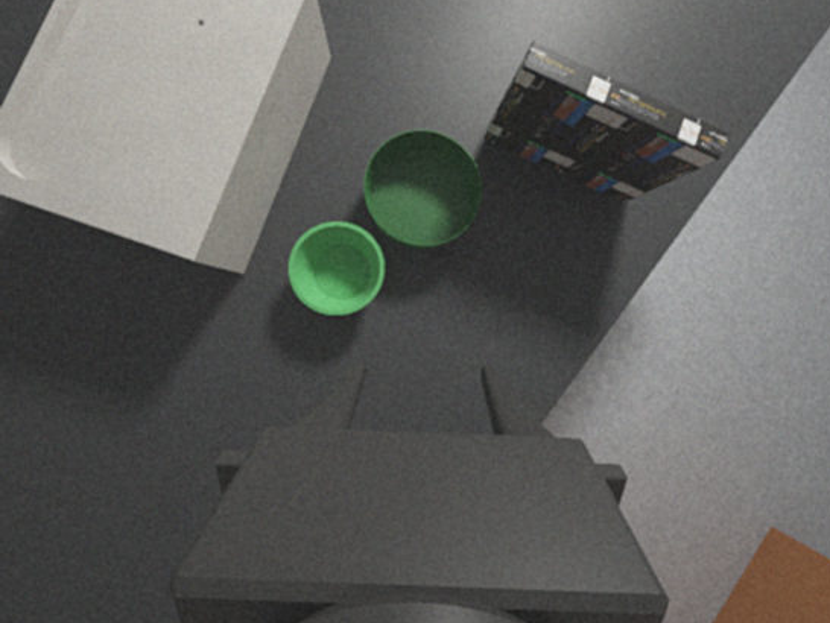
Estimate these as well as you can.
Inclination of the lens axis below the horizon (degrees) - 86°
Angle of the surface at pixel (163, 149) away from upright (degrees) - 90°
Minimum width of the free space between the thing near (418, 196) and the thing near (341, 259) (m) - 0.010 m
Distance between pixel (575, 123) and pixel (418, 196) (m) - 0.133 m
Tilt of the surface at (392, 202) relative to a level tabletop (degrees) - 0°
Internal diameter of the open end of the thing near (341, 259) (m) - 0.066 m
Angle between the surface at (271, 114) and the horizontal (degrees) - 90°
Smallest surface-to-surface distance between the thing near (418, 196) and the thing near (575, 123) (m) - 0.034 m
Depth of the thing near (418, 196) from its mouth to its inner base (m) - 0.030 m
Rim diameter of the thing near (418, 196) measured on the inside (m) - 0.093 m
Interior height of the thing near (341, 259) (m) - 0.028 m
